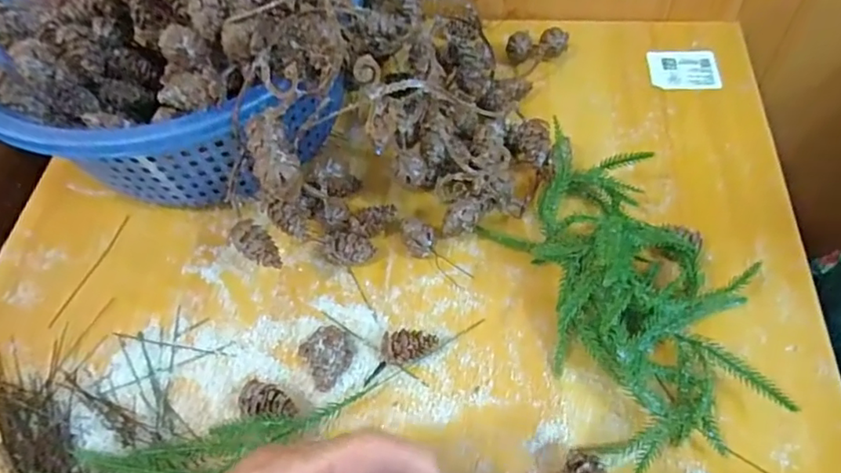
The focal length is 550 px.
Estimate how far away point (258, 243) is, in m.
0.340
